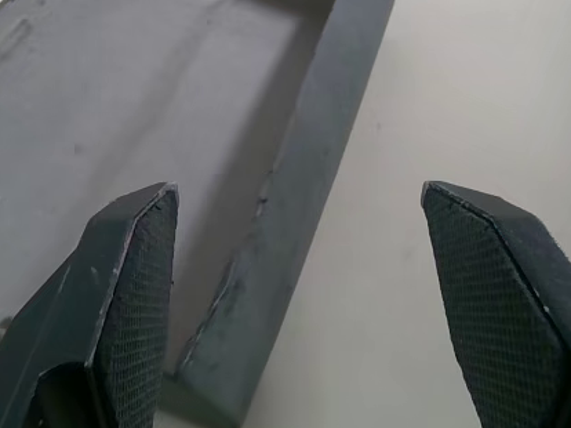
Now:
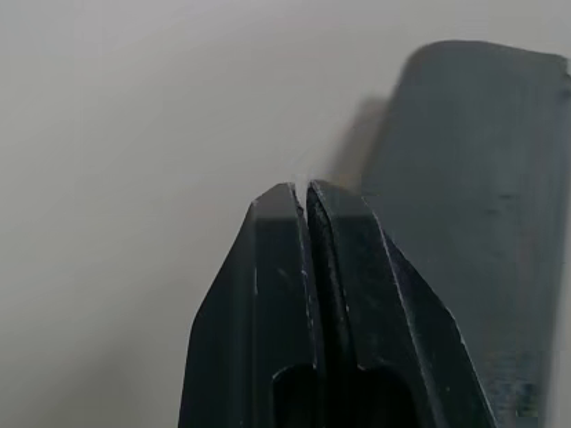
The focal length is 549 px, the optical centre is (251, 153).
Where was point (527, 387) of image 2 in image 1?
moved
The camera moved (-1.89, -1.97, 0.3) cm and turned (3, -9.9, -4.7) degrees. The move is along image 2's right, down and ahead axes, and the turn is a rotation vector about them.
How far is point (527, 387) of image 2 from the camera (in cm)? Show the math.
Match in image 1: it moved, so can't triangulate
Estimated depth ≈ 10.2 cm
